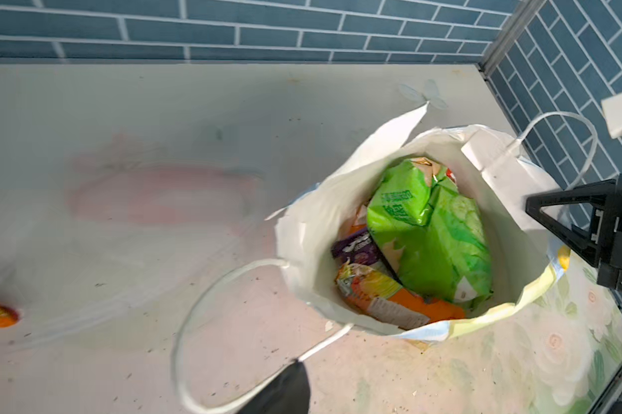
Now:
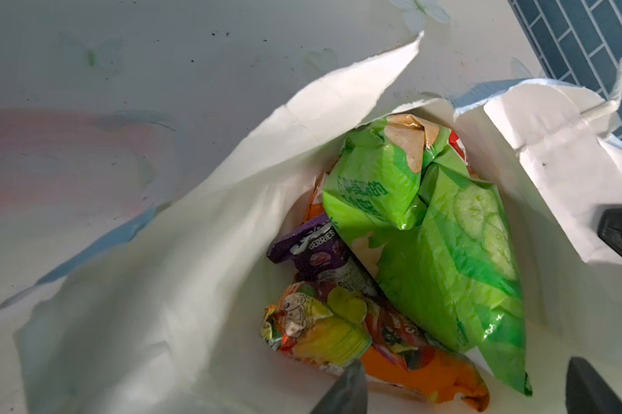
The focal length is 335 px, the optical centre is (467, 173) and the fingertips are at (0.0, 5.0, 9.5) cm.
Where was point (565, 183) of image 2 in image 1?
[507, 186]
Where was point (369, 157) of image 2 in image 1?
[403, 176]
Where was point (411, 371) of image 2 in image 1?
[426, 304]
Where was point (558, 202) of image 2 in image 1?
[505, 197]
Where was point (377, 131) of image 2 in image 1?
[406, 163]
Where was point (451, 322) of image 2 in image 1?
[448, 268]
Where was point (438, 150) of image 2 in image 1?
[440, 178]
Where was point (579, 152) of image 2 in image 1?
[509, 167]
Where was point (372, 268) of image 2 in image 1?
[394, 264]
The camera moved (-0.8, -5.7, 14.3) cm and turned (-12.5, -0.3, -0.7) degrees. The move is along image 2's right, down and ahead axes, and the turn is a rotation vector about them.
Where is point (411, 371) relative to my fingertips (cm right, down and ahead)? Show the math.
Same point in image 1: (426, 304)
Lens distortion: small
Without the rotation = (426, 304) rotated by (12.5, 0.3, 0.7) degrees = (429, 225)
Parallax in y = 225 - 371 = -146 px
Pixels from centre = 225 - 173 = 52 px
Depth = (focal length * move down - pixels from centre * move ahead) / parallax = (335 * (-5.7) - 52 * 14.3) / (-146) = (-1909.5 - 743.6) / (-146) = -2653.1 / (-146) = 18.2 cm
Right of the camera ~ -3.0 cm
Down from the camera ~ 10.0 cm
From the fingertips = (right, down, depth) - fingertips = (-3.0, 10.0, 18.2) - (0.0, 5.0, 9.5) = (-3.0, 5.0, 8.7) cm
Is that point where the fingertips would close? no
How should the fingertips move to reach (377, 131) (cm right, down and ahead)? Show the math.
Same point in image 1: (406, 163)
Lens distortion: small, but non-square pixels can throw off triangulation
Depth ~ 19.0 cm
Right of the camera ~ -5.1 cm
Down from the camera ~ -2.2 cm
From the fingertips = (right, down, depth) - fingertips = (-5.1, -2.2, 19.0) - (0.0, 5.0, 9.5) = (-5.1, -7.2, 9.5) cm
Is that point where the fingertips would close? no
